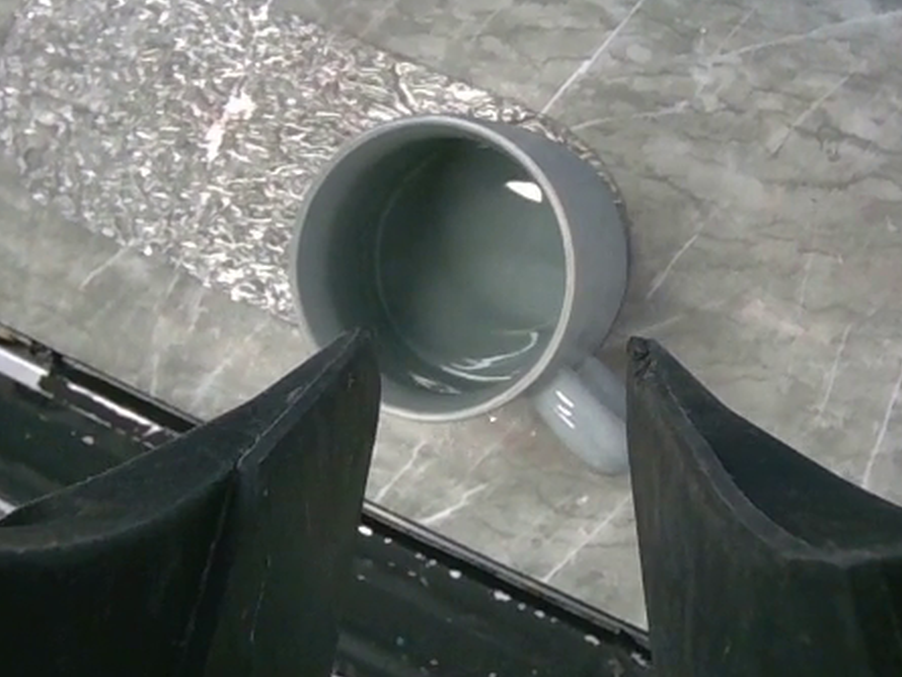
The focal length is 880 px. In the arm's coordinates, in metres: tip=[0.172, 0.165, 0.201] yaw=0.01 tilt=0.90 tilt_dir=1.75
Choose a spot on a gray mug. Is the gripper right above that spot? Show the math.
Gray mug: at (459, 252)
Where the gripper would land: (608, 302)
Error right in the picture ≈ -0.064 m
Error up in the picture ≈ 0.017 m
Picture right, in the arm's axes = (cos(yaw), sin(yaw)) = (cos(0.01), sin(0.01)) = (1.000, 0.010)
Picture up, in the arm's axes = (-sin(yaw), cos(yaw)) = (-0.010, 1.000)
Move = error right * picture right + error up * picture up = -0.064 * (1.000, 0.010) + 0.017 * (-0.010, 1.000) = (-0.064, 0.016) m
Target = tip + move = (0.172, 0.165) + (-0.064, 0.016) = (0.108, 0.181) m
Distance to move = sqrt((-0.064)^2 + 0.016^2) = 0.066 m
Lined up (within 0.02 m)? 0.066 >= 0.02, so no
